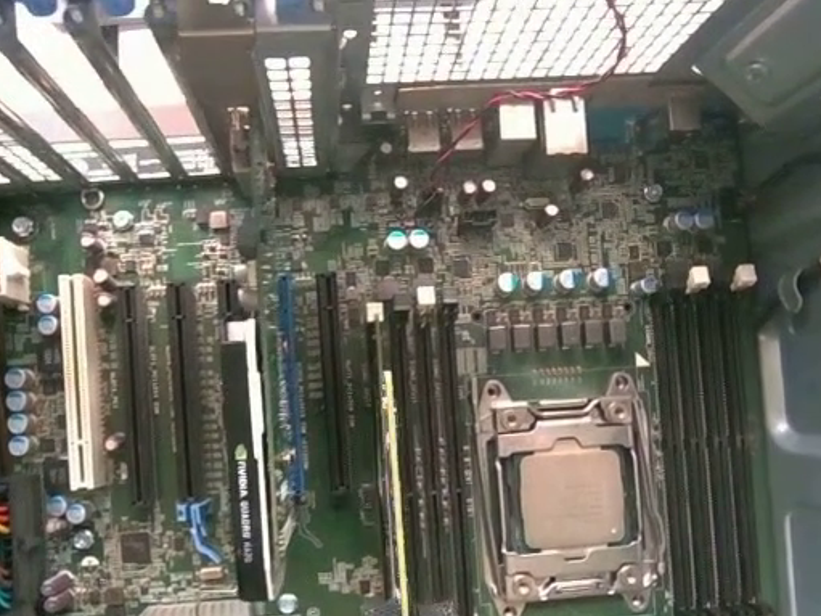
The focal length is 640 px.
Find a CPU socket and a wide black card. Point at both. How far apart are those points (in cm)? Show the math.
CPU socket: at (563, 499), depth ≈ 26.5 cm
Wide black card: at (243, 476), depth ≈ 19.8 cm
Gap across the image ≈ 12.2 cm
Depth gap = 26.5 - 19.8 = 6.7 cm
Distance = √(gap across the image² + depth gap²) = √(12.2² + 6.7²) = 13.9 cm
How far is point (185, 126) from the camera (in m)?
0.218
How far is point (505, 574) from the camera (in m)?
0.266
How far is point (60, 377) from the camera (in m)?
0.261
